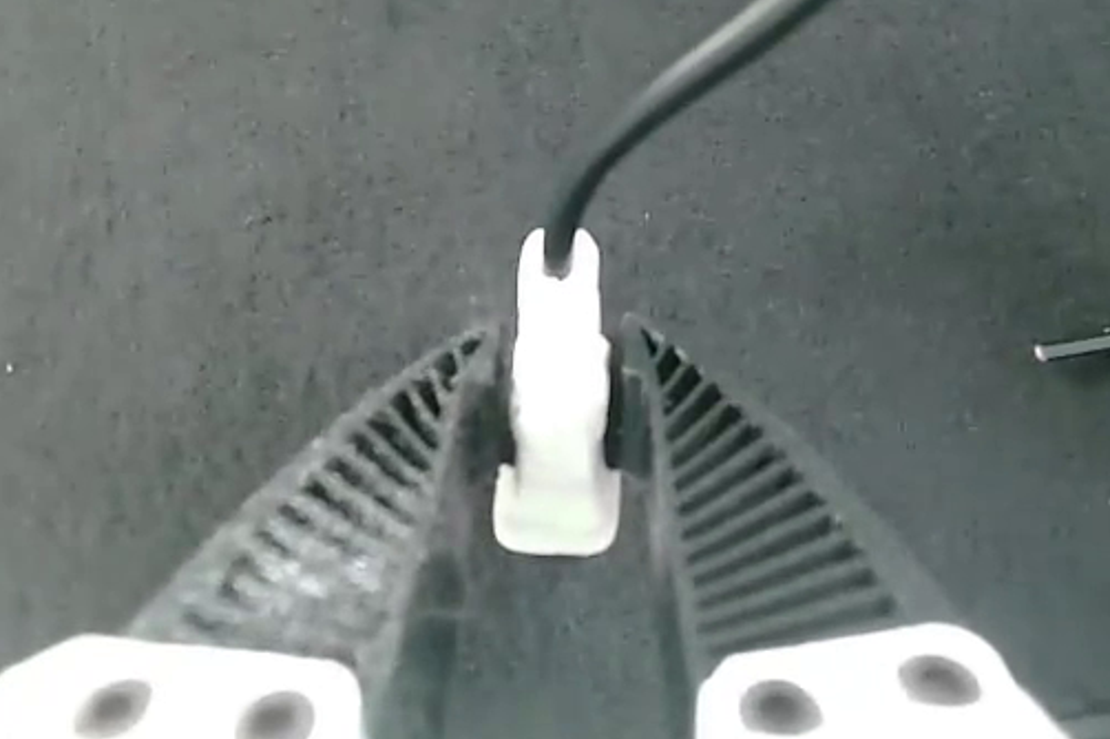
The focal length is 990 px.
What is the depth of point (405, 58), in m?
0.256
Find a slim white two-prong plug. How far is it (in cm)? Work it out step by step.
Pixel: (560, 430)
Endpoints: (557, 277), (557, 554)
Span in the image = 554 − 277 = 277 px
Physical span ≈ 3.7 cm
Distance = focal length × physical span ÷ span in the image = 990 × 3.7 ÷ 277 = 13.2 cm
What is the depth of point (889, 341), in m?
0.208
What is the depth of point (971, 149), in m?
0.216
